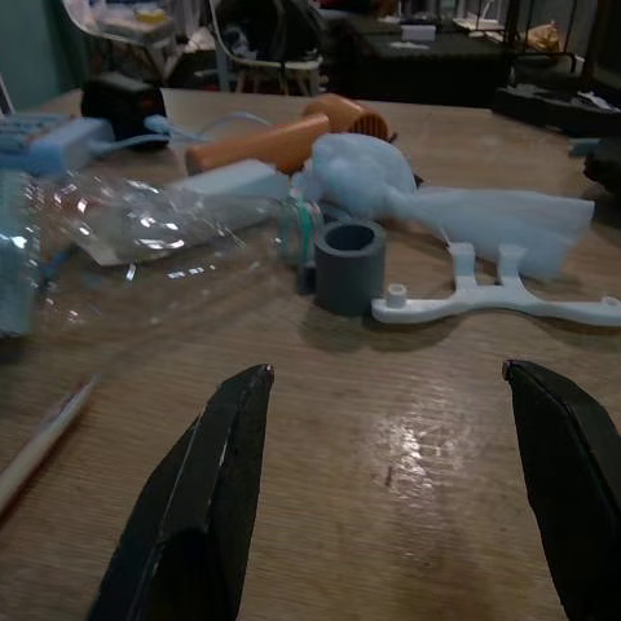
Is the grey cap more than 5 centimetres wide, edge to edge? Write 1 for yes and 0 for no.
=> 0
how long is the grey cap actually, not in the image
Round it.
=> I'd put the grey cap at 4 centimetres.
